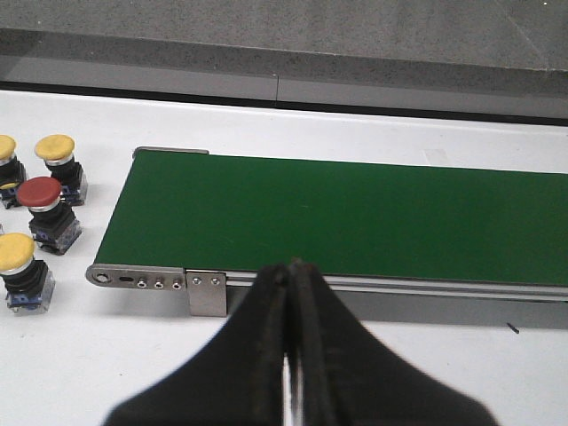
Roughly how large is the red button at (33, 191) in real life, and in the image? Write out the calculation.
Physical size ≈ 3.7 cm
Edge pixels: (17, 191), (59, 191)
Size in pixels = 59 - 17 = 42 px
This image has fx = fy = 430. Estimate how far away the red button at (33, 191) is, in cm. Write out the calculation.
Distance = focal length × physical size / size in pixels = 430 × 3.7 / 42 = 37.9 cm
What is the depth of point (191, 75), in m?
0.624
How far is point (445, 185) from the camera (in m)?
0.460
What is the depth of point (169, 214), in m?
0.406
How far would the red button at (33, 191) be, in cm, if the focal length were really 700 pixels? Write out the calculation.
Distance = focal length × physical size / size in pixels = 700 × 3.7 / 42 = 61.7 cm
